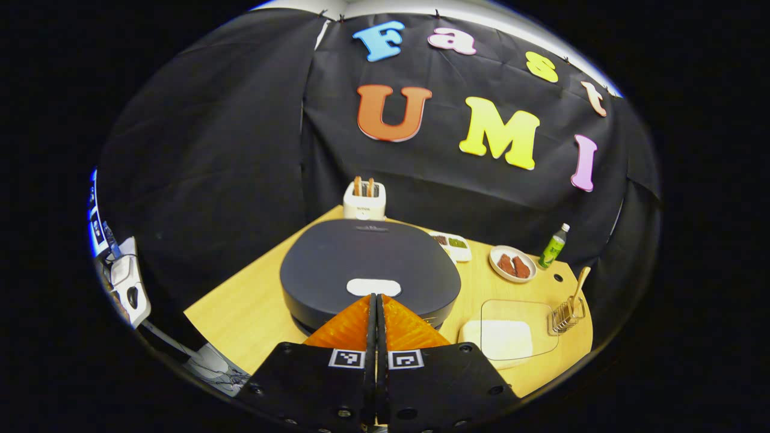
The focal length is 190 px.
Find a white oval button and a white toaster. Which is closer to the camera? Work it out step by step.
White oval button: pixel (373, 286), depth ≈ 22.3 cm
White toaster: pixel (364, 204), depth ≈ 58.9 cm
Comparison: 22.3 < 58.9
Answer: white oval button
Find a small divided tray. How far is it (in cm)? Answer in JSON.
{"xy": [456, 245], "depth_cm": 66.6}
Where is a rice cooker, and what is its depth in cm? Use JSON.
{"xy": [367, 255], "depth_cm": 27.8}
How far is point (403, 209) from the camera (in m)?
0.88
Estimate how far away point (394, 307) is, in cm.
12.2
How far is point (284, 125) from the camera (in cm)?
72.8
